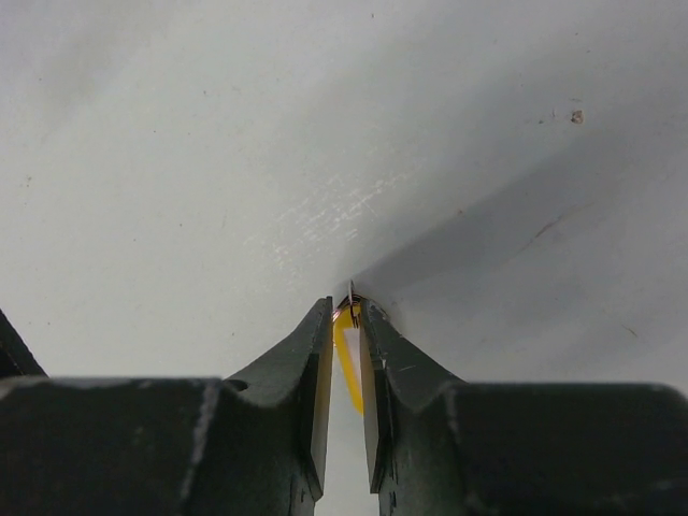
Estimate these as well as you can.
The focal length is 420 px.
How far does the camera sit from the point at (156, 282) in centimetres? Answer: 18.0
Can you tell how far the yellow tag seen at (345, 360) is from the camera in centimetres? Answer: 16.0
Could you figure out which of the point at (406, 63) and the point at (190, 409) is farther away? Answer: point at (406, 63)
Roughly how far is the point at (256, 244) from the yellow tag seen at (345, 360) in the actual scene in centimetres? Answer: 5.7
